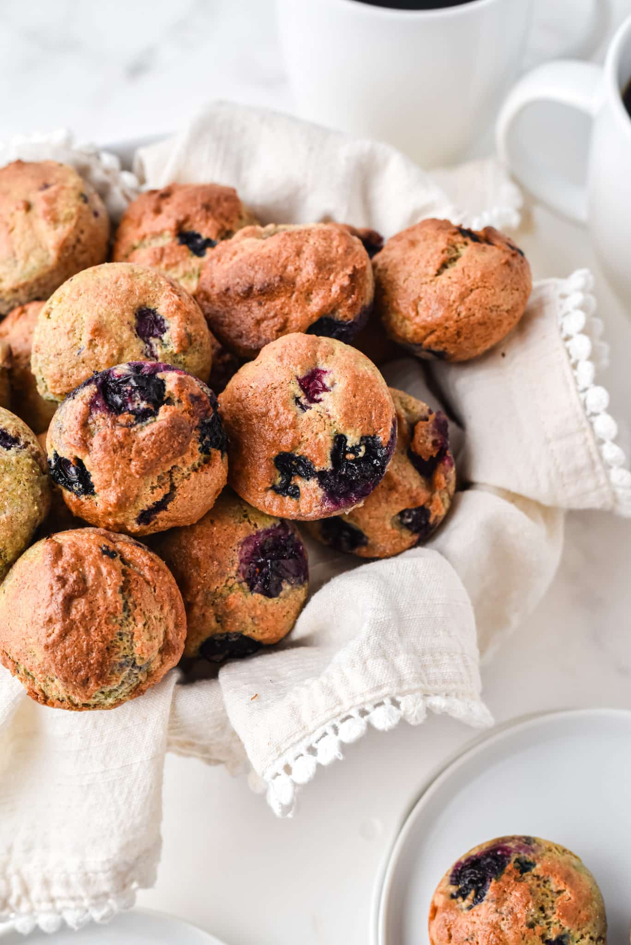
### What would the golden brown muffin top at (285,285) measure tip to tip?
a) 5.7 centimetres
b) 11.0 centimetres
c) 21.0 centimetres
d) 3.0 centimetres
a

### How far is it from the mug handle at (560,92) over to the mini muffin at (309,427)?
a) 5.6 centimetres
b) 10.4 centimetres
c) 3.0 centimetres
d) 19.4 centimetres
d

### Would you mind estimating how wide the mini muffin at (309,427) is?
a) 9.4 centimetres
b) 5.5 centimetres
b

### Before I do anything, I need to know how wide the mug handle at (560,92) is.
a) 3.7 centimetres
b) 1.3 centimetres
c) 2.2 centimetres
a

